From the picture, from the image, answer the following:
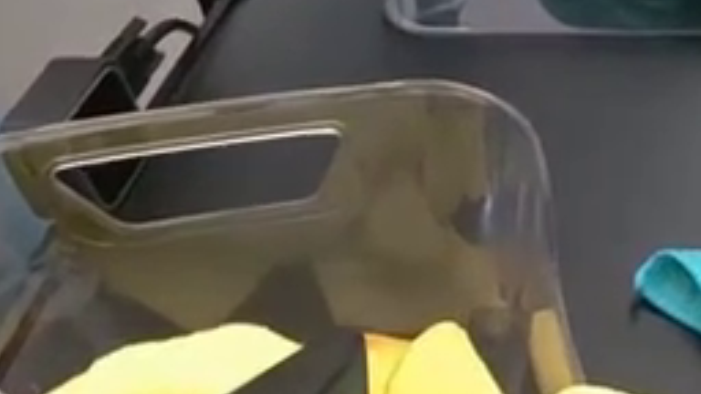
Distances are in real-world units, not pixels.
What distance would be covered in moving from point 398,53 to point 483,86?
46 mm

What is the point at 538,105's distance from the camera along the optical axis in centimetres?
37.4

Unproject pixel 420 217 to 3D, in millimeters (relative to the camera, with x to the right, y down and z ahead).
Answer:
(20, 6, 252)

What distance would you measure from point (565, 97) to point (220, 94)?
15.3cm

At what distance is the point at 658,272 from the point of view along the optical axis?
29.9 centimetres

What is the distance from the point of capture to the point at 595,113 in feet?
1.194

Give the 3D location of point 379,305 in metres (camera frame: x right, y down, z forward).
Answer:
(0.010, 0.035, 0.288)

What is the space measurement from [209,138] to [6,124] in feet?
0.485

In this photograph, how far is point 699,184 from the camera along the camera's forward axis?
32.9 centimetres

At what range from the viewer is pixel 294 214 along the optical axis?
0.849 feet

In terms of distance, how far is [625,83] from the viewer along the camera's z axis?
0.374m

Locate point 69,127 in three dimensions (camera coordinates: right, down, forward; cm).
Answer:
(-6.3, -1.6, 21.6)

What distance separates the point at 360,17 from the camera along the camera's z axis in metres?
0.432

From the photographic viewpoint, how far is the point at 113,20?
1.877 meters

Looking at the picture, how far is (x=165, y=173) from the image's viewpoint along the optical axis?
379mm

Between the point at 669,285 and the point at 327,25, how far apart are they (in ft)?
0.697
